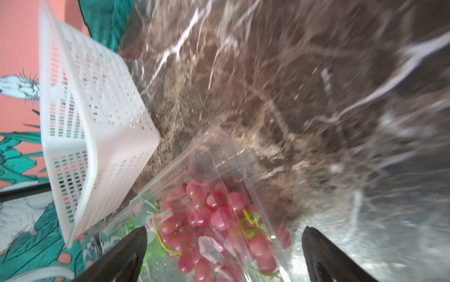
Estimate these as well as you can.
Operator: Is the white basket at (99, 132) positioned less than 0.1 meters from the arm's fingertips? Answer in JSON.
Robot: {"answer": false}
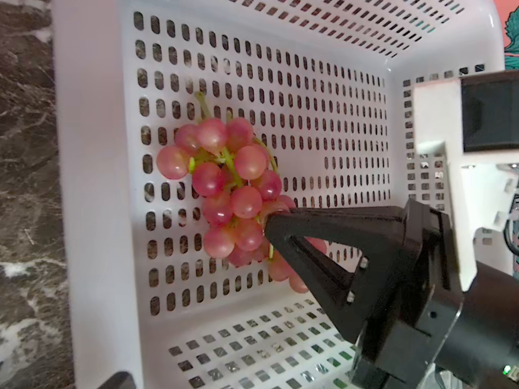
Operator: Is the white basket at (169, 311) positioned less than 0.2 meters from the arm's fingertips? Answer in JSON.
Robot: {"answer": true}
